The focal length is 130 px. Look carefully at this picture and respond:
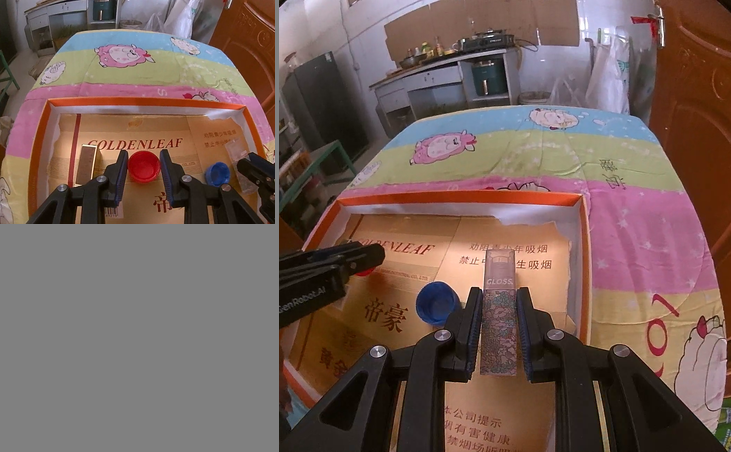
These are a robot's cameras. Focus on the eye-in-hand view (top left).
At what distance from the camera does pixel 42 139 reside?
0.120 metres

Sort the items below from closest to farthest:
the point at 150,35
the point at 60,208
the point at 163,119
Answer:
the point at 60,208, the point at 163,119, the point at 150,35

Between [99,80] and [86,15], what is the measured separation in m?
1.662

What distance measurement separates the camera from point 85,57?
0.833ft

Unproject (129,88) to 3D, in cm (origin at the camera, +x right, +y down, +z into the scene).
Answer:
(-1.2, -3.6, 20.6)

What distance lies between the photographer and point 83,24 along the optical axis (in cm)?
134.7

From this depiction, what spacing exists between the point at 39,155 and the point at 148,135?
132mm

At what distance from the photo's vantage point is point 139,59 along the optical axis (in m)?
0.260

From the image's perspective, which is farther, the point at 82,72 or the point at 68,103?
the point at 82,72

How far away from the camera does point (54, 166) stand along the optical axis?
0.122m

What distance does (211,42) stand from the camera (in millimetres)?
766

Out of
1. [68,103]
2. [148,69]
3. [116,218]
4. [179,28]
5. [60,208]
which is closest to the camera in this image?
[60,208]

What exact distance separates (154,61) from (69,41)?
264mm

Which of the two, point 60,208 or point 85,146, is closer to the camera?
point 60,208

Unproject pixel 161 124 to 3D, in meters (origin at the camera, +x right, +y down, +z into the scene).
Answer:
(0.030, 0.016, 0.169)

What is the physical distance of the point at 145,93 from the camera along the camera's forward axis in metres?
0.204

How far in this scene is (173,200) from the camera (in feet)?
0.188

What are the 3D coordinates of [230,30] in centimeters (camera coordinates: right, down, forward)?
(55.9, -51.8, 54.1)

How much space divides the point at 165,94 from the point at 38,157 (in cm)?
19.8

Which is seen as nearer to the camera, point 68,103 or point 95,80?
point 68,103

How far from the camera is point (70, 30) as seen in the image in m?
1.322

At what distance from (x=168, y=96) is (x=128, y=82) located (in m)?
0.070

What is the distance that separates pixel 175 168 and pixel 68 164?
0.379 feet
